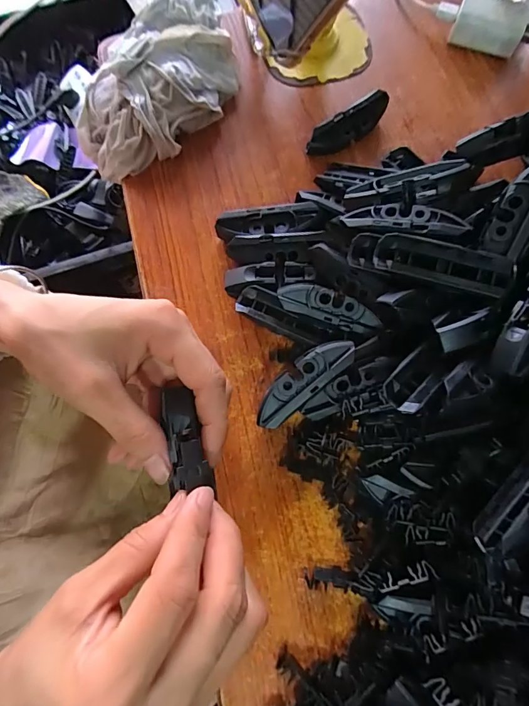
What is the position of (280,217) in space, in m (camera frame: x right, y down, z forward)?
(0.011, -0.091, 0.269)

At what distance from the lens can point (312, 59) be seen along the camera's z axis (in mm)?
339

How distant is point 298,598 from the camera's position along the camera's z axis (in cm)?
22.5

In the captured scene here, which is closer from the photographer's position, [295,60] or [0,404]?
[295,60]

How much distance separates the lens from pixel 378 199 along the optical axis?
24.2cm

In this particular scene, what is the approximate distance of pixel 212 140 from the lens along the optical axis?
0.316 m

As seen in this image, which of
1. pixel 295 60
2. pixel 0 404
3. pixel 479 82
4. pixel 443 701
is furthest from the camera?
pixel 0 404

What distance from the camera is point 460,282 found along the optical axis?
0.710 ft

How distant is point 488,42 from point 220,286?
305 millimetres

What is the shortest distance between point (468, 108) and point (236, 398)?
0.300 metres

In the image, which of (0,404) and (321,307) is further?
(0,404)

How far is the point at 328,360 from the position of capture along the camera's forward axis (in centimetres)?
23.4

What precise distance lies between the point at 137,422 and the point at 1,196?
2.209 ft

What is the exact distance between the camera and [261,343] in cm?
26.8

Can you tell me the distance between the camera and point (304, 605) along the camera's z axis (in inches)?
8.85

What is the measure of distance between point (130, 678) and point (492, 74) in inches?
18.07

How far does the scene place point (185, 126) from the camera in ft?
1.000

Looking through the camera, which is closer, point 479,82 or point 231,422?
point 231,422

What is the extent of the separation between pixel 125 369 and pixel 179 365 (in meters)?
0.026

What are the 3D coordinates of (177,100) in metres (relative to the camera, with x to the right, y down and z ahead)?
(-0.064, -0.186, 0.295)

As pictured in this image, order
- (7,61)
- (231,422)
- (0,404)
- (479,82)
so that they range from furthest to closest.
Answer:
1. (7,61)
2. (0,404)
3. (479,82)
4. (231,422)

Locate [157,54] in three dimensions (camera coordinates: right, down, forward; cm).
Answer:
(-7.8, -21.8, 29.4)

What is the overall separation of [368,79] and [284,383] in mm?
273
